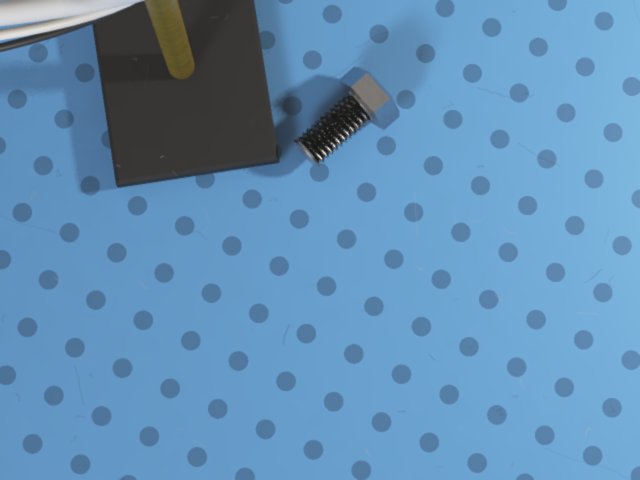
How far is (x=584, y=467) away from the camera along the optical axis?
879 millimetres

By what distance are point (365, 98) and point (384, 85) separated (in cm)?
3.6

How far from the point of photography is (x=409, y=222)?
890 millimetres

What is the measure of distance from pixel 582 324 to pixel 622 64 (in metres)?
0.143

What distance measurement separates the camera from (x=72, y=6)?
0.715 metres

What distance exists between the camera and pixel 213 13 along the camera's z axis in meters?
0.884

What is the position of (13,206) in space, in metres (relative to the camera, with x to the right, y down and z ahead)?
(-0.163, -0.018, 0.887)

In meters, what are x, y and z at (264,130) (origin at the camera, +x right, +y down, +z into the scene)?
(-0.029, -0.058, 0.878)

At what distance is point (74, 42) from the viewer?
0.896 m

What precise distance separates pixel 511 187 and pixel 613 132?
2.48 inches

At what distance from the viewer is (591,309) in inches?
34.93

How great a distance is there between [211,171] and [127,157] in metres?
0.045

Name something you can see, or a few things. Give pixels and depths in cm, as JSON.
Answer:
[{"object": "bolt", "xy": [348, 115], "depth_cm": 87.1}]

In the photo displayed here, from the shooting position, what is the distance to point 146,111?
0.878 metres

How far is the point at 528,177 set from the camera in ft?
2.932
